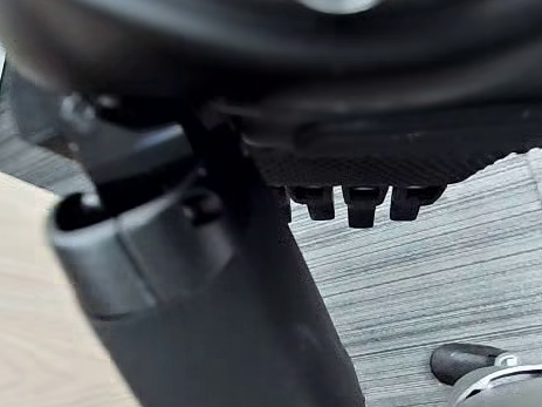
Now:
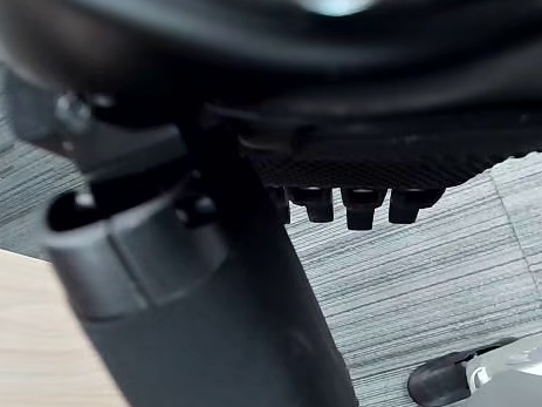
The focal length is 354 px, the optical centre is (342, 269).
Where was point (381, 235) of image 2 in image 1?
hidden
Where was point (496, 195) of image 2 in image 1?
[531, 179]
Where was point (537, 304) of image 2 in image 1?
out of view
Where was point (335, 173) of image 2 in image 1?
on the gripper
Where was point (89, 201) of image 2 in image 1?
on the gripper
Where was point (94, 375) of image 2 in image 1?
hidden
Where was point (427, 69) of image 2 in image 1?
on the gripper
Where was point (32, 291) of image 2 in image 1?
hidden
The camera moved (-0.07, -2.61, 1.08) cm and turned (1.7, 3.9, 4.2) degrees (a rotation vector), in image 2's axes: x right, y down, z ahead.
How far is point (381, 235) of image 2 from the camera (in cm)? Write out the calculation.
Match in image 1: hidden, so can't triangulate
Depth ≈ 65.8 cm
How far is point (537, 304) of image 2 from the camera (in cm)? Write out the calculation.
Match in image 1: out of view, so can't triangulate
Depth ≈ 56.2 cm
